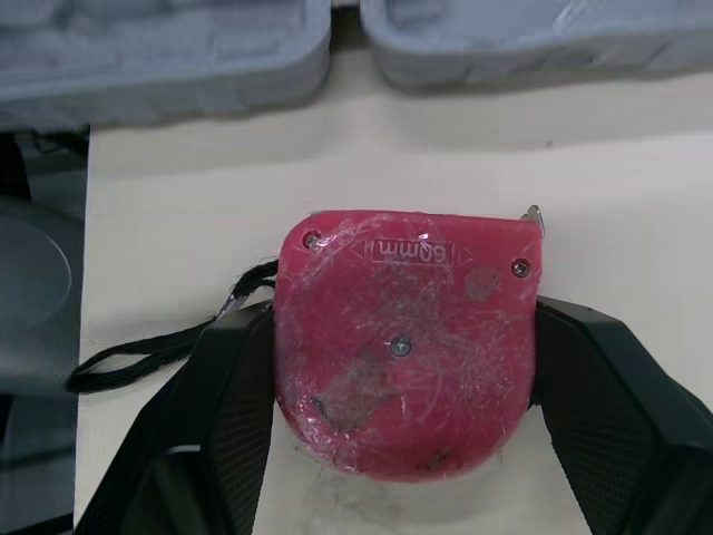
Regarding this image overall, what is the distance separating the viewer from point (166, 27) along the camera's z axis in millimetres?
131

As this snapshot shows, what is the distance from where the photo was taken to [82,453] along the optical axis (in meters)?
0.11

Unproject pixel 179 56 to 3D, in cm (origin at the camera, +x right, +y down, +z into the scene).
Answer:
(-5.4, -6.4, 13.0)

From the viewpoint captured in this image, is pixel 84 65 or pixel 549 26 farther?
pixel 84 65

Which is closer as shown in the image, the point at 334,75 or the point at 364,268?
the point at 364,268

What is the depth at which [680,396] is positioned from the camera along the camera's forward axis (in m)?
0.06

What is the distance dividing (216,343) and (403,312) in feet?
0.12

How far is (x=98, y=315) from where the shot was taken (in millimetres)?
119

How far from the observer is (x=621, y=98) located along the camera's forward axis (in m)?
0.13

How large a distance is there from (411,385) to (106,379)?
0.08 metres

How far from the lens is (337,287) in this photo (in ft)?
0.30

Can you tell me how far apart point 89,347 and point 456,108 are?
12.3 centimetres

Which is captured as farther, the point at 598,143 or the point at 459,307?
the point at 598,143

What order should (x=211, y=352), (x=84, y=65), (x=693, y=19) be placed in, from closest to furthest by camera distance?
(x=211, y=352) → (x=693, y=19) → (x=84, y=65)

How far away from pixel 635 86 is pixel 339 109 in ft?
0.29

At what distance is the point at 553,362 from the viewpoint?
8.6cm

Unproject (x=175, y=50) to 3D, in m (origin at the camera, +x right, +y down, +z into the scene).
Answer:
(-0.056, -0.066, 0.131)

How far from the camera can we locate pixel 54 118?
0.12 m

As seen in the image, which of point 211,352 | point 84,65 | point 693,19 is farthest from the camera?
point 84,65

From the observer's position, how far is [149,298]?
4.71 inches

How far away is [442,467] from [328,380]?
0.093ft

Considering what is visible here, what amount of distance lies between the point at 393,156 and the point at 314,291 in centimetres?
5.5

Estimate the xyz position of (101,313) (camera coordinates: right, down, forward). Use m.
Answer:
(-0.071, 0.012, 0.119)
